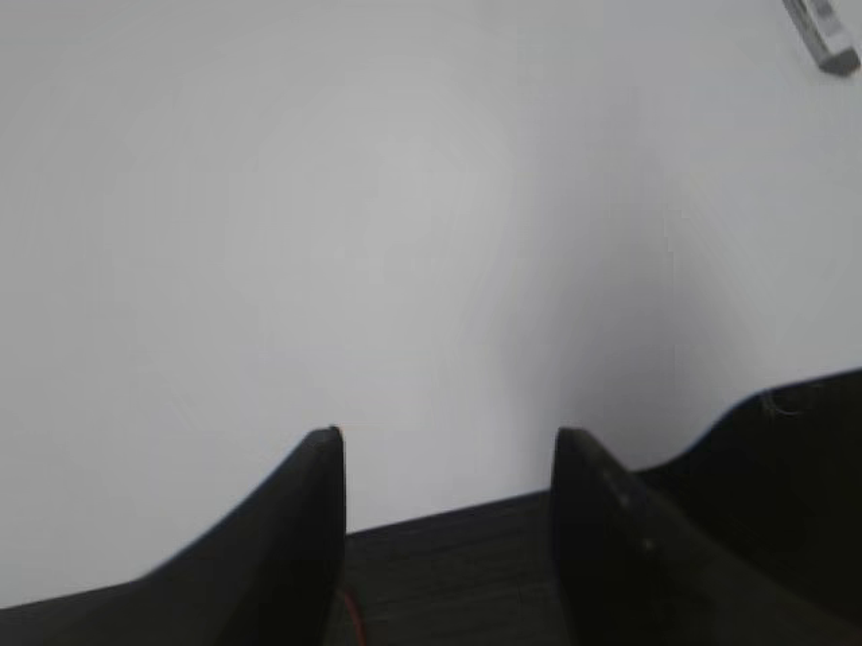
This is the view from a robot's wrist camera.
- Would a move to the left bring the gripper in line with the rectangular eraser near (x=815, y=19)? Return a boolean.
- False
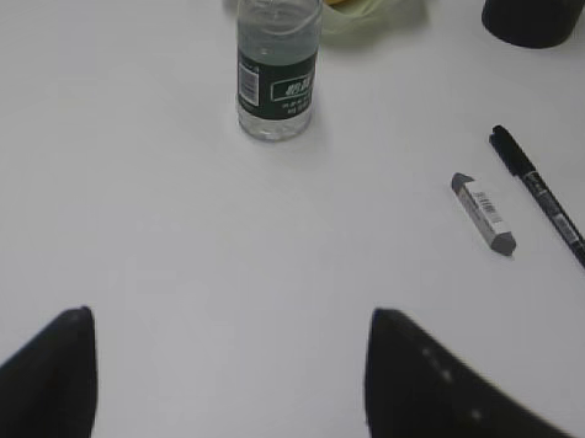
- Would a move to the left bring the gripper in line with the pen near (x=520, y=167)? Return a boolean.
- False
